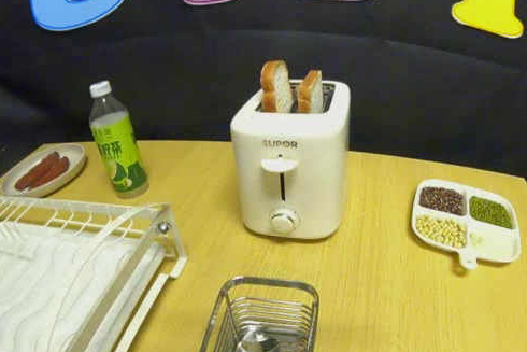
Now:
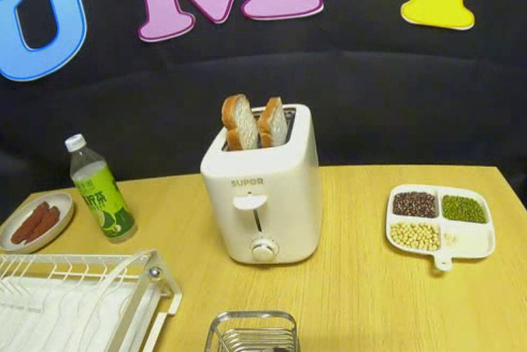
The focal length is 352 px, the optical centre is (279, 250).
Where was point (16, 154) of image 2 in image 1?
[36, 105]
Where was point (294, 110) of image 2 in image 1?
[332, 86]
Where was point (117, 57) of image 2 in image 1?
[157, 16]
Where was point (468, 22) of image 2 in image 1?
[517, 31]
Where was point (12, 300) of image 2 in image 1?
[3, 246]
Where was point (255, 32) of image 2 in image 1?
[302, 10]
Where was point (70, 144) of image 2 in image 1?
[95, 90]
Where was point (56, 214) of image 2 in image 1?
[66, 164]
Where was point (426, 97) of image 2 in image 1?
[464, 98]
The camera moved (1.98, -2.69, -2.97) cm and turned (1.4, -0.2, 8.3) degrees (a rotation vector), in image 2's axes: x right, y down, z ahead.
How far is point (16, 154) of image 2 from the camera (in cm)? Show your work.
Match in image 1: (36, 105)
Lens distortion: too large to triangulate
Estimated depth ≈ 70.9 cm
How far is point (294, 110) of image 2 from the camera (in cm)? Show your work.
Match in image 1: (332, 86)
Lens distortion: too large to triangulate
Estimated depth ≈ 48.1 cm
